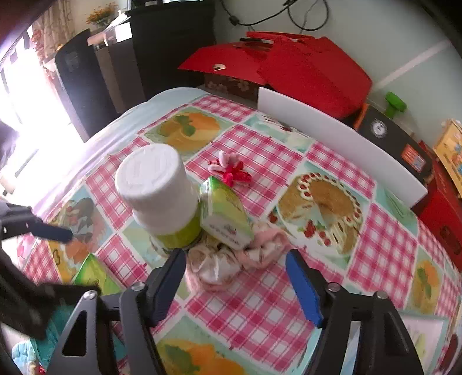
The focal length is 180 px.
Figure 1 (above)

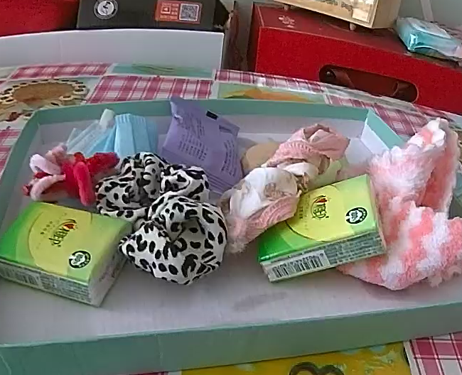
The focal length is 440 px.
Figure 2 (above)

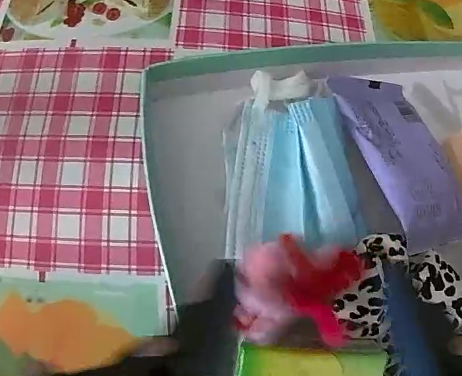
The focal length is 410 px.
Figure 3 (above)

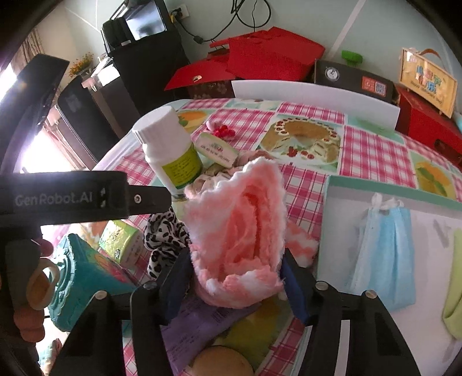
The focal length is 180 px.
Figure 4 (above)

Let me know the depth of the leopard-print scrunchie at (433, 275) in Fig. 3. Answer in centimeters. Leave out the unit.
16.0
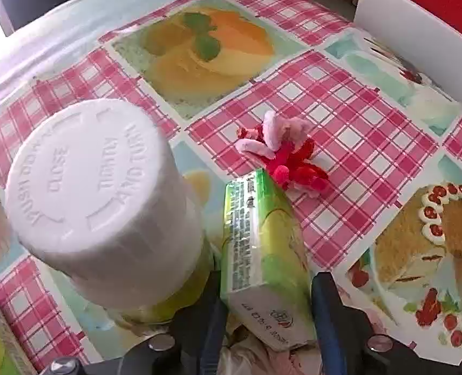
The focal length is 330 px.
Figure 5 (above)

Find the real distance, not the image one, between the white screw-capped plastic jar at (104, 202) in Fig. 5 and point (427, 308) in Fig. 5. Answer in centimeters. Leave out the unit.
16.8
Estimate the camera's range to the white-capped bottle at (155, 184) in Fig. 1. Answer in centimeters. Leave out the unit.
10.3
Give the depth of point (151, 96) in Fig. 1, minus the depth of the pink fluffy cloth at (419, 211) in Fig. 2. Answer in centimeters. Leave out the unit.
31.6
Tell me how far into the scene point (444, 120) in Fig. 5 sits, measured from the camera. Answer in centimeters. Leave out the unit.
20.5
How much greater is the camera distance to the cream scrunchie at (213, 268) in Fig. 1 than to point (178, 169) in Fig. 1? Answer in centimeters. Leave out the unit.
3.7
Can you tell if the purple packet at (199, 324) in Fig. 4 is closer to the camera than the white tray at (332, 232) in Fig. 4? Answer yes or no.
Yes
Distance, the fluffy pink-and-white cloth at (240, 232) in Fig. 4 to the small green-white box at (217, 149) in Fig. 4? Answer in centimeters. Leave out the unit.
10.3
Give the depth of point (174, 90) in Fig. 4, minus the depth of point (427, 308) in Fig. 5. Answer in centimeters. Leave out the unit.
43.4
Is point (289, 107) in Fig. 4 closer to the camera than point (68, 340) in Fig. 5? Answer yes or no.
No
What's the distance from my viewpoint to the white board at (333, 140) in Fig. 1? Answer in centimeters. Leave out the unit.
29.3
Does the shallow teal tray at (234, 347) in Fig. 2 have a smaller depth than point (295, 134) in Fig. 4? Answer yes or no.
Yes
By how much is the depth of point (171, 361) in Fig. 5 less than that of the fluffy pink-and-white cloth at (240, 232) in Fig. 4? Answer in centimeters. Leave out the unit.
4.2
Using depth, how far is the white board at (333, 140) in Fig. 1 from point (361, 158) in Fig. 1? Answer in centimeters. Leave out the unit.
6.5
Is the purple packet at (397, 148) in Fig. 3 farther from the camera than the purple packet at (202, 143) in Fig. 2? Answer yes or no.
No
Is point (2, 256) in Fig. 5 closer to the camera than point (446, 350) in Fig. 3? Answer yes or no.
No
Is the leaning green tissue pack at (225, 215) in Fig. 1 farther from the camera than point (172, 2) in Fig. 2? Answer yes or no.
No
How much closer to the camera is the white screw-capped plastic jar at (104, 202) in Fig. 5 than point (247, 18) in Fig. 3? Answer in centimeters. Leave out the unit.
15.9
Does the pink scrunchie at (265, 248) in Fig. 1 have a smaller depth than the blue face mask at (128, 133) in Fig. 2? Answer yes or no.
Yes
